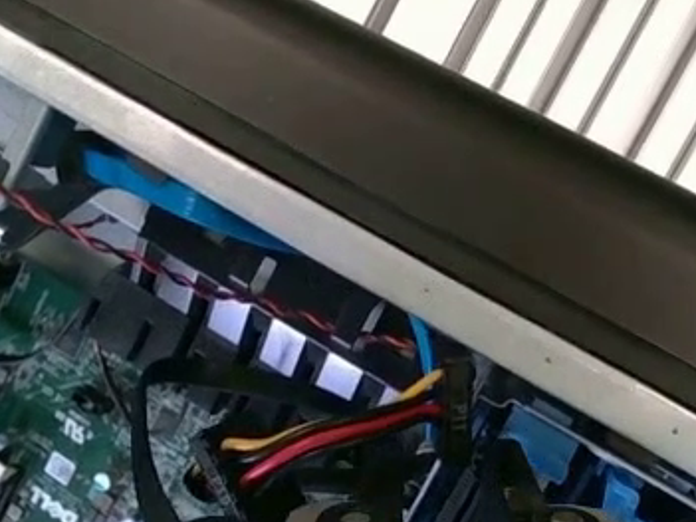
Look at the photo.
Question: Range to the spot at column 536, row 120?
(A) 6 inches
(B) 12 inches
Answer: A

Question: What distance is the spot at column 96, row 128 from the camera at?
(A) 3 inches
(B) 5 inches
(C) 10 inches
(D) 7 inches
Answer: D

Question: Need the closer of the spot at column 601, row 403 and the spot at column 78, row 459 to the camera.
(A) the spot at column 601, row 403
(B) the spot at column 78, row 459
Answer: A

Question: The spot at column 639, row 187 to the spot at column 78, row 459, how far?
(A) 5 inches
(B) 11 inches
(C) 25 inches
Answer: B

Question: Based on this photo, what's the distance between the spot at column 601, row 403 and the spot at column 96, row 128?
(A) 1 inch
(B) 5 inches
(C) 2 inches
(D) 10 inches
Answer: B

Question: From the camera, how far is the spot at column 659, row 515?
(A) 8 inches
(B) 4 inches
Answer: A

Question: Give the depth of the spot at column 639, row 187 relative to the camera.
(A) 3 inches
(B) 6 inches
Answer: B

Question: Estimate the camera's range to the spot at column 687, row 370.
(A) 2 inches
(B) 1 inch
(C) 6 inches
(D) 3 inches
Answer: C

